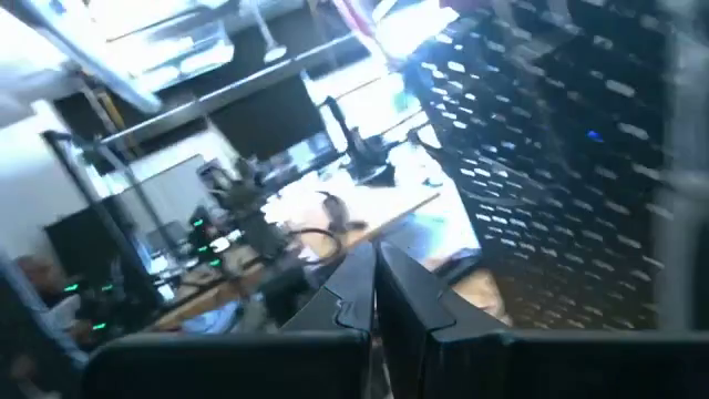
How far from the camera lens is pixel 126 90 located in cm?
381.8

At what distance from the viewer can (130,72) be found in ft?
12.51

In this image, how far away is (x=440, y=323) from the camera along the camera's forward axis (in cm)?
6.1

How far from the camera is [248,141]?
177.81 inches

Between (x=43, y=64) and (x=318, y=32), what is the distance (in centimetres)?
303.5

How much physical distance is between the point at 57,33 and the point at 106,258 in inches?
78.49

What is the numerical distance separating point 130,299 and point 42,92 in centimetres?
329.6

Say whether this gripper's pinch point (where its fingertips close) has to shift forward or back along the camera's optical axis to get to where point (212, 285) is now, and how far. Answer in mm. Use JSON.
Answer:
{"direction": "forward", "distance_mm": 1798}

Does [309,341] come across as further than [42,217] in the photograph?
No

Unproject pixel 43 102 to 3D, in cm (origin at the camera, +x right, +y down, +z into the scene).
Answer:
(-336.2, -101.4, 388.6)

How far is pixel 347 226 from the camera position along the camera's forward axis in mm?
2090

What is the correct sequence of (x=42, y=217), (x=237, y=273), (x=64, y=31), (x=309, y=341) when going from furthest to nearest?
1. (x=42, y=217)
2. (x=64, y=31)
3. (x=237, y=273)
4. (x=309, y=341)

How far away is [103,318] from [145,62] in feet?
9.91

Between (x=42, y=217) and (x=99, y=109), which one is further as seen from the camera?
(x=99, y=109)

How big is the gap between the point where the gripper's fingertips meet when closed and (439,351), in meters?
0.06

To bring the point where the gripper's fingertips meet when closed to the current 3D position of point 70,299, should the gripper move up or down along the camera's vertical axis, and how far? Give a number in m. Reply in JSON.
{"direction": "down", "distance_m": 0.544}

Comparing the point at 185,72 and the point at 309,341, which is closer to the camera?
the point at 309,341

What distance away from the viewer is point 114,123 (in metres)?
4.22

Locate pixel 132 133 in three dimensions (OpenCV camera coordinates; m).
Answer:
(-2.629, -0.743, 4.280)

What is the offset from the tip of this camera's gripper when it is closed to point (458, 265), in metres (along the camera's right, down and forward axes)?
(0.218, 0.132, 0.668)

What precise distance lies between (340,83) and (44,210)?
3617 millimetres

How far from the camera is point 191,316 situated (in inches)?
68.93

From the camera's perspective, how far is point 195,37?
4.00 m

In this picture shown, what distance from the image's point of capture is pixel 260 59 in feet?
15.20

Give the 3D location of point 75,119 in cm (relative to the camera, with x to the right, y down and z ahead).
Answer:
(-315.4, -87.3, 407.1)

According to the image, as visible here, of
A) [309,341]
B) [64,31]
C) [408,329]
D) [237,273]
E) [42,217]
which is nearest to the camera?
[309,341]

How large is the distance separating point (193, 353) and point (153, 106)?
16.199 feet
